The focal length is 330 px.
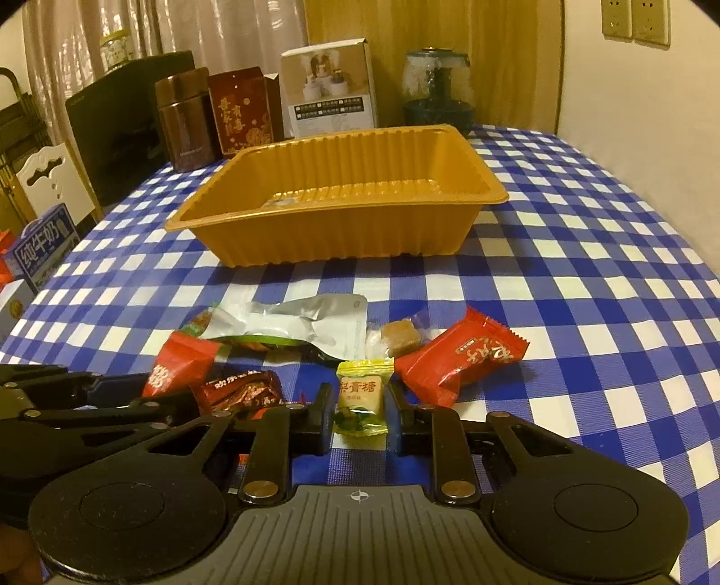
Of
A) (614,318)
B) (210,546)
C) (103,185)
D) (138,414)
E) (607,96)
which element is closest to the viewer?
(210,546)

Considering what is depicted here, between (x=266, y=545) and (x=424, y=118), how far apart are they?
57.2 centimetres

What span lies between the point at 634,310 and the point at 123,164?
108.3cm

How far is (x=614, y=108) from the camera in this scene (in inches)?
14.12

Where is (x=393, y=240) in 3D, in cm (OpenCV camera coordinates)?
(2.7, -5.7, 26.3)

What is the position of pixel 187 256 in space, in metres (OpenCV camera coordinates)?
(-0.181, -0.058, 0.320)

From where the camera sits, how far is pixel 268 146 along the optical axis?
38.1cm

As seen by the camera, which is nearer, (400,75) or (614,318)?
(614,318)

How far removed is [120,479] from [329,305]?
173mm

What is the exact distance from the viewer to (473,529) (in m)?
0.046

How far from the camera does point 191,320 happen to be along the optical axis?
9.08 inches

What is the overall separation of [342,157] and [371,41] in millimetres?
328

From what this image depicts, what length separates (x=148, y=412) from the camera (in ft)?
0.414

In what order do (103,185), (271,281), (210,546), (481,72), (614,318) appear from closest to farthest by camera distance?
(210,546) < (614,318) < (271,281) < (481,72) < (103,185)

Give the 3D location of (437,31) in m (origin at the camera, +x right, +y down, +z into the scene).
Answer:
(0.146, -0.522, 0.453)

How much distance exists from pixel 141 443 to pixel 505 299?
9.30 inches

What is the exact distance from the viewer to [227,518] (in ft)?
0.157

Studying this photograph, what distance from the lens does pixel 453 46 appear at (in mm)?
472

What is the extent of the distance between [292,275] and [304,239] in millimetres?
33

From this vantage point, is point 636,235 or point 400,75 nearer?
point 636,235

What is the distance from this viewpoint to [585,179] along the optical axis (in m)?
0.395

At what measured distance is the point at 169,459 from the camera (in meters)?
0.060

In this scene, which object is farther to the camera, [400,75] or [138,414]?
[400,75]
